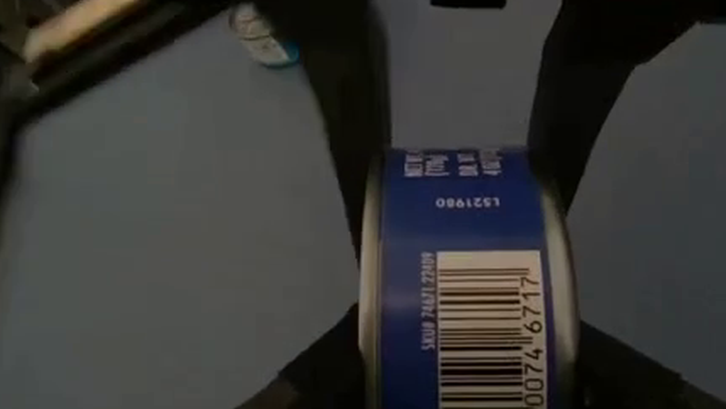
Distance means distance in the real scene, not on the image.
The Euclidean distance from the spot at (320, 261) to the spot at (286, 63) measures 19 centimeters.
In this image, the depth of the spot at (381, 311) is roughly 9 centimeters.
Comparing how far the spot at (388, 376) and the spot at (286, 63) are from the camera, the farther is the spot at (286, 63).
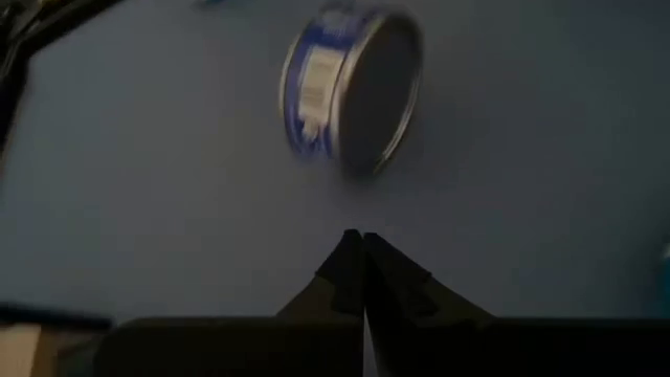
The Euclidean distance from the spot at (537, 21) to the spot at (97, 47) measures 46 centimeters.
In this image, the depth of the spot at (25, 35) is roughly 46 centimeters.
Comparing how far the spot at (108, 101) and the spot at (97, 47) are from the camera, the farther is the spot at (97, 47).
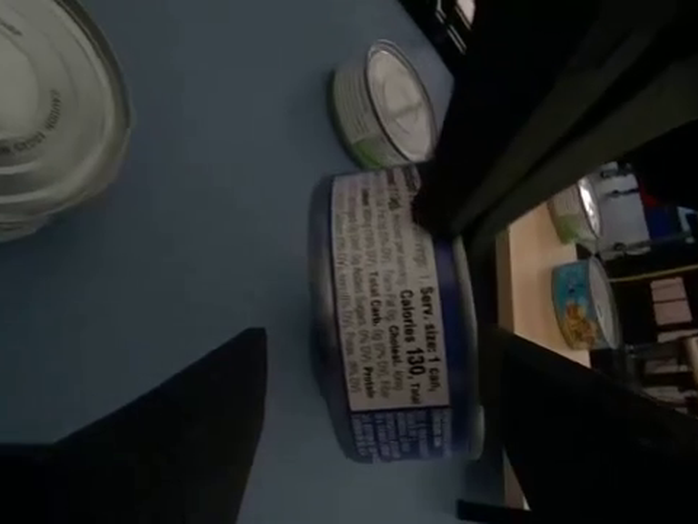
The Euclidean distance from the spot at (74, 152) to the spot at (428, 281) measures 11 centimeters.
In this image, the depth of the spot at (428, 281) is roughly 10 centimeters.
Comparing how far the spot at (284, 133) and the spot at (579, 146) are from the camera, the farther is the spot at (284, 133).
